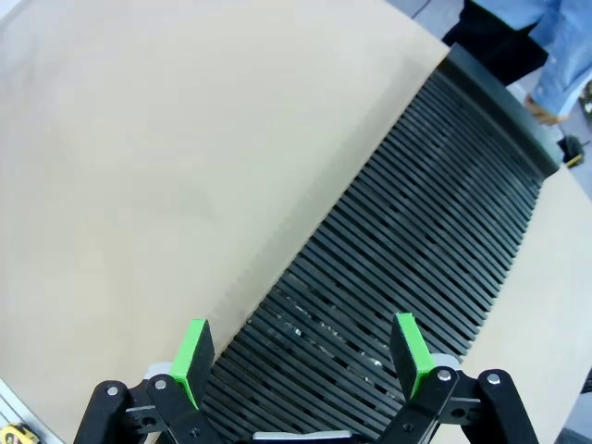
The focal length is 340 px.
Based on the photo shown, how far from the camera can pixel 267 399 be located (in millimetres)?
232

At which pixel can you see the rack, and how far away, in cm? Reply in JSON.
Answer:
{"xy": [407, 251], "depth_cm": 26.7}

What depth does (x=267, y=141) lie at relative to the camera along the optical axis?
28.4 centimetres

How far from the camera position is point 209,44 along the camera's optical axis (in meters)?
0.291

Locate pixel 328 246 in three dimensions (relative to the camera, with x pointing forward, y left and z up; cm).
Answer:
(25.7, -2.5, -1.3)

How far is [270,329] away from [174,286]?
0.085 m

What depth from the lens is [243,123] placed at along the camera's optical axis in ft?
0.931

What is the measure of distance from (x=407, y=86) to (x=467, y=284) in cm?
20.9

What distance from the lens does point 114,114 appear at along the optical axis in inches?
10.50

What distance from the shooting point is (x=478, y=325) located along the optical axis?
0.270 m

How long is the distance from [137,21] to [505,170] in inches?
16.71

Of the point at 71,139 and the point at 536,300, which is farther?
the point at 536,300

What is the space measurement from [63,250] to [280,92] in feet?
0.800

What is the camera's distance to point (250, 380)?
0.757 ft

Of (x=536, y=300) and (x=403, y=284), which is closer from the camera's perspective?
(x=403, y=284)

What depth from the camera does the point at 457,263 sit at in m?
0.274

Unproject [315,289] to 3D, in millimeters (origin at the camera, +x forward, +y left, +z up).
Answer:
(250, -14, -46)
